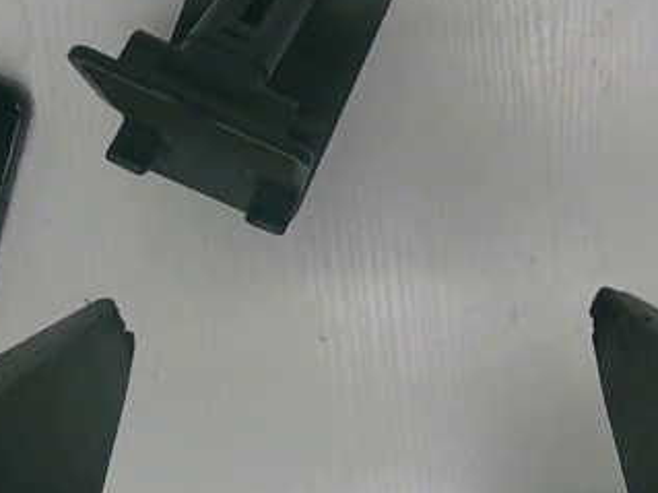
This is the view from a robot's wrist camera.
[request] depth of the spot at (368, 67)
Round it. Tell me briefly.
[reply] Maybe 30 centimetres.
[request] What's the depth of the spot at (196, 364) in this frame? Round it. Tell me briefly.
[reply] Looks like 35 centimetres.
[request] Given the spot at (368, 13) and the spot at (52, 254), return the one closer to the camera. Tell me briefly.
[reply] Going with the spot at (368, 13).
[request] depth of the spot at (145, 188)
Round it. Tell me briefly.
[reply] The depth is 33 centimetres.
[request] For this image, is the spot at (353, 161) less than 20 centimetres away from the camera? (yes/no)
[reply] no
